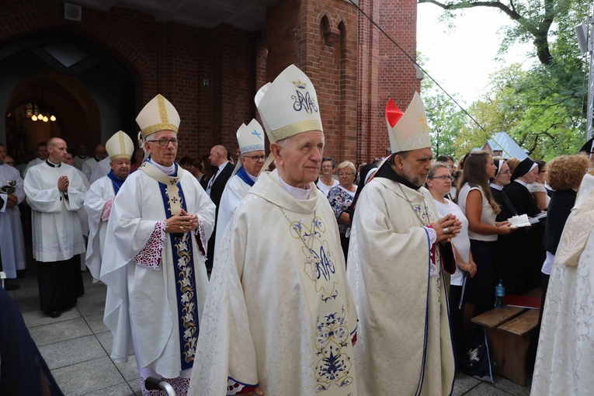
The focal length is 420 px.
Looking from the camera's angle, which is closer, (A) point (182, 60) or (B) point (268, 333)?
(B) point (268, 333)

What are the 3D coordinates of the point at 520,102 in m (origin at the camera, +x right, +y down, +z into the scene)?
(13.09, -5.57, 24.50)

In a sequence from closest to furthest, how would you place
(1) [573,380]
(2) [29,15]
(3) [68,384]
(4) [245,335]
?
(4) [245,335]
(1) [573,380]
(3) [68,384]
(2) [29,15]

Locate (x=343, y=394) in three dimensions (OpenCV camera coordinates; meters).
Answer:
(0.24, 1.00, 2.13)

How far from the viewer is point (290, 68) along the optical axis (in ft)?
7.30

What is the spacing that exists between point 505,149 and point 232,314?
1204 centimetres

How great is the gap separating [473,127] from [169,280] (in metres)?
38.7

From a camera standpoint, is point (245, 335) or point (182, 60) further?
point (182, 60)

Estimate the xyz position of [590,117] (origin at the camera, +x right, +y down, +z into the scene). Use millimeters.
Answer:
(6944, -1901, 9906)

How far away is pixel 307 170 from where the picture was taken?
2049 millimetres

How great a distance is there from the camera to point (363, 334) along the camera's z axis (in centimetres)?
290

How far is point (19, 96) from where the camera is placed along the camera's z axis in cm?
1467

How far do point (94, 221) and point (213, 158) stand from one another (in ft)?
7.50

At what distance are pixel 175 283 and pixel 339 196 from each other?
10.0ft

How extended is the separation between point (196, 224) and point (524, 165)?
4527 millimetres

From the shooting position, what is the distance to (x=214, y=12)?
9.54 metres

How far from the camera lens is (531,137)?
981 inches

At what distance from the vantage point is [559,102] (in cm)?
1867

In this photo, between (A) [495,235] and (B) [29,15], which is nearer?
(A) [495,235]

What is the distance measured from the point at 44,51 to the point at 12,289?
16.4ft

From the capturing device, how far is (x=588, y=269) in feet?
7.45

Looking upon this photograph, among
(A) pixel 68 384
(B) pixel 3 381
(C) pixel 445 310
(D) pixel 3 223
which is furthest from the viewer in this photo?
(D) pixel 3 223

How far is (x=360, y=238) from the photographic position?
9.51ft
